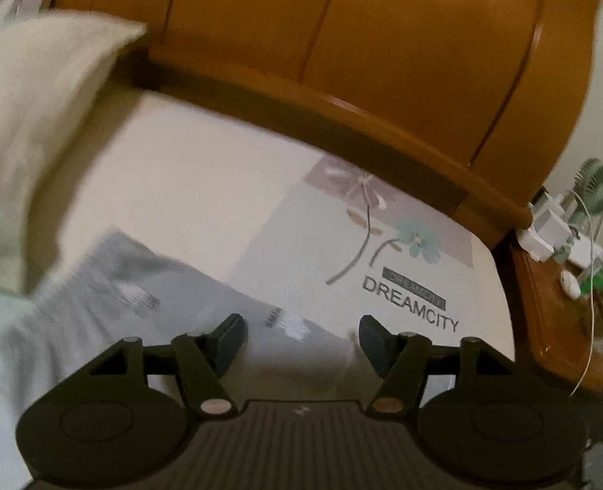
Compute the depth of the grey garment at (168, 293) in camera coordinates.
~16.8 cm
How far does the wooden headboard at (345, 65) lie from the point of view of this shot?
~32.5 cm
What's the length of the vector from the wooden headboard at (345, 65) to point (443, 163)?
~18.0 cm
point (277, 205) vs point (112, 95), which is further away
Point (112, 95)
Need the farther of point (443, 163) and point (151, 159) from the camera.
Point (443, 163)
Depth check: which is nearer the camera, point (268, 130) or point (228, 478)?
Point (228, 478)
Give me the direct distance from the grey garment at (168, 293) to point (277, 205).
~14.8 cm
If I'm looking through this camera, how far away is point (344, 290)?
~23.6 cm
